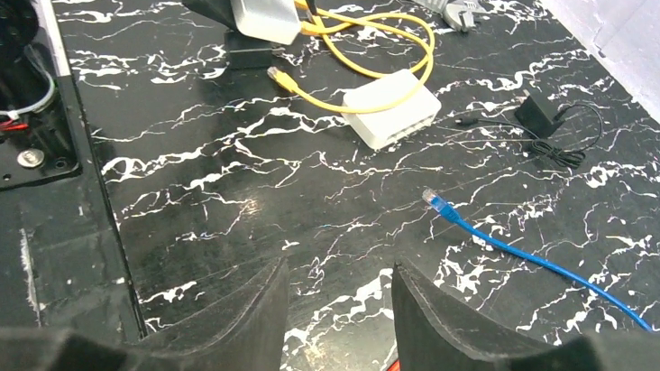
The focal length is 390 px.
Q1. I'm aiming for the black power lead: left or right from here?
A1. Right

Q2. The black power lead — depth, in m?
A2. 0.460 m

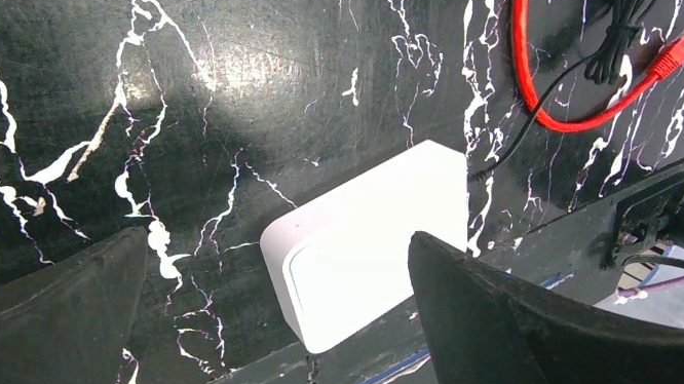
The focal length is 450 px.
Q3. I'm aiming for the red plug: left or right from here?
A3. Right

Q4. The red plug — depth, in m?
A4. 0.291 m

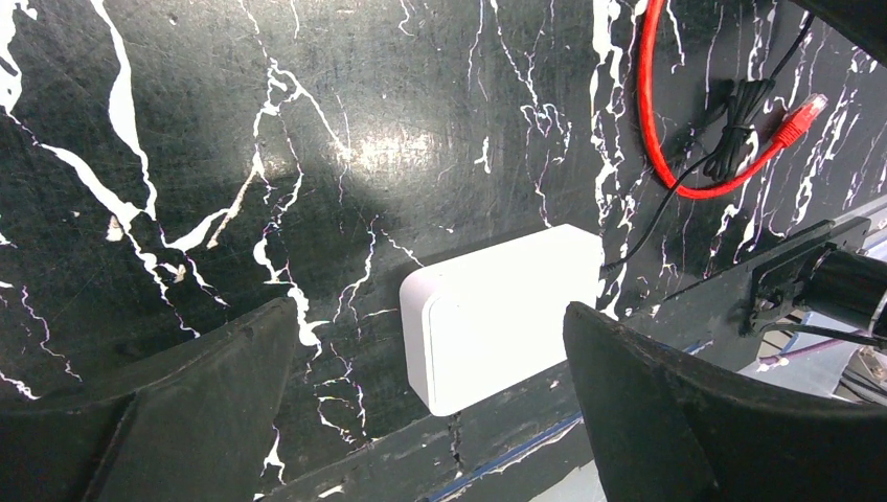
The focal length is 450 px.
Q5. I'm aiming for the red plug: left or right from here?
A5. Right

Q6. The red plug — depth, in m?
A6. 0.306 m

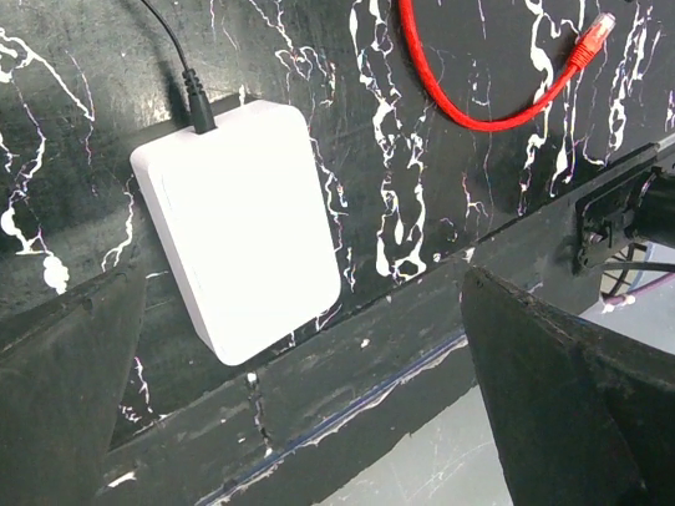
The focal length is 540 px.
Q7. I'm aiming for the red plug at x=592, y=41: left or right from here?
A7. Right

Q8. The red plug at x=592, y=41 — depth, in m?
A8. 0.356 m

